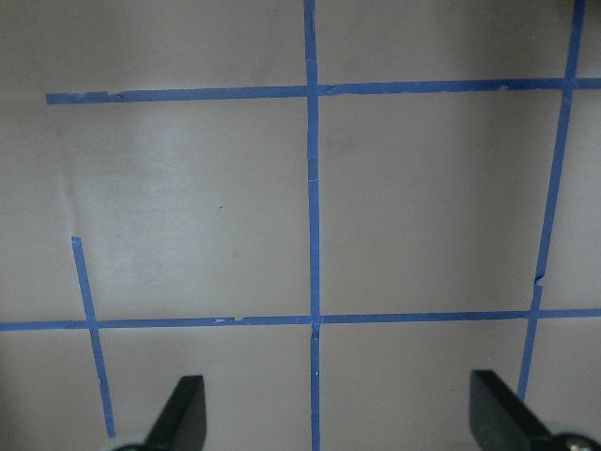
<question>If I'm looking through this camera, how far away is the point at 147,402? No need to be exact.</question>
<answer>51 centimetres.</answer>
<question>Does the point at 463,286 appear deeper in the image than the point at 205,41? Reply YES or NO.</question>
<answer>YES.</answer>
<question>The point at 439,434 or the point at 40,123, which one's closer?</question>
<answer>The point at 40,123.</answer>
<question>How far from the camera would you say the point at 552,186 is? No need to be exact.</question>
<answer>43 centimetres.</answer>
